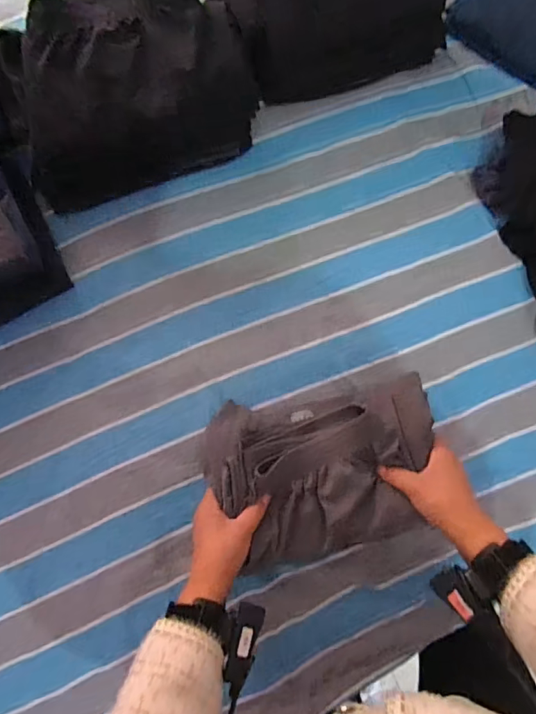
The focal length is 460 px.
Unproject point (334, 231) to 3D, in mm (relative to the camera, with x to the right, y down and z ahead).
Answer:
(94, -176, 635)

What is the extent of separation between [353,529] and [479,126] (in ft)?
2.000

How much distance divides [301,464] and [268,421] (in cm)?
7.4

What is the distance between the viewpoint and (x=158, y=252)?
671mm

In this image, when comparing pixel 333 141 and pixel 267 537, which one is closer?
pixel 267 537

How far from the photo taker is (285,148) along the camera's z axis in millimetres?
651

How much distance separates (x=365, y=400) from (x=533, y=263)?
0.304 meters

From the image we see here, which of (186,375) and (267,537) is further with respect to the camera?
(186,375)

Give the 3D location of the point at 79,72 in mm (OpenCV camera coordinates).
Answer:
(-232, -352, 562)

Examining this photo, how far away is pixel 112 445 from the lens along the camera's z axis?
0.654m

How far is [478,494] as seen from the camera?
605 millimetres

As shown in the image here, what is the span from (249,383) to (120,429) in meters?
0.191

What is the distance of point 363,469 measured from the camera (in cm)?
55.1

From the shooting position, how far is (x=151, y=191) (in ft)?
2.131

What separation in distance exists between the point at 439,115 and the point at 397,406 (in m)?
0.449

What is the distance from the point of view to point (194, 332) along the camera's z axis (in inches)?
25.70

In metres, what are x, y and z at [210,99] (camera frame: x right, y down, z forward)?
(-0.077, -0.347, 0.608)

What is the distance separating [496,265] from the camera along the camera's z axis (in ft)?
2.093

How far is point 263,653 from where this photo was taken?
585 millimetres

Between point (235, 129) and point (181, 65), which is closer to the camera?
point (181, 65)

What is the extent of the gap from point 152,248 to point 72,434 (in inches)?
11.24
